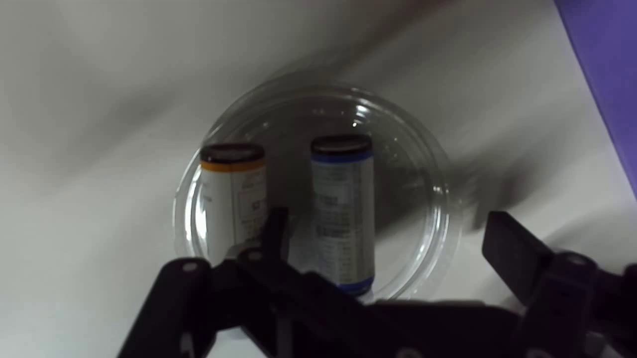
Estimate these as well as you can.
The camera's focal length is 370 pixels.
Query: How far is point (289, 35) from where the picture was taken?
Result: Approx. 14.3 cm
Query: If you stretched a string from point (516, 45) straight to point (289, 35), how long would it be?
Result: Approx. 9.4 cm
Query: Please estimate how far point (530, 127) lies from point (391, 141).
Result: Approx. 6.3 cm
Query: Would you say point (530, 127) sits under 30 cm away from the camera? Reply YES or NO.
Result: YES
Query: Could you check which is nearer to the camera, point (619, 249) or point (134, 87)?
Result: Point (134, 87)
